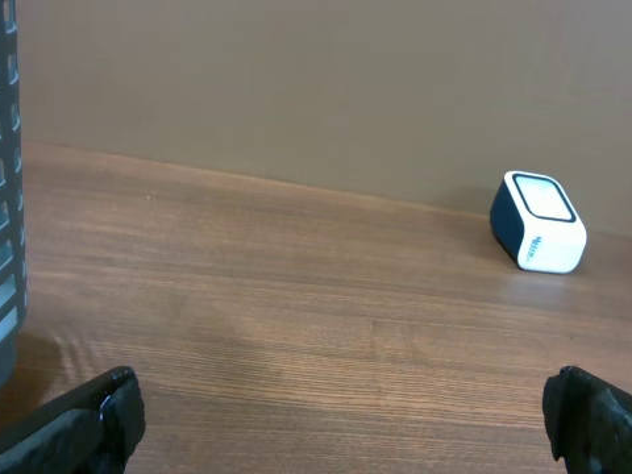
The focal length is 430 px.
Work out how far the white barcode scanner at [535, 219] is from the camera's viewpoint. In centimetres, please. 52 cm
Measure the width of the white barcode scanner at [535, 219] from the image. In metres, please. 0.12 m
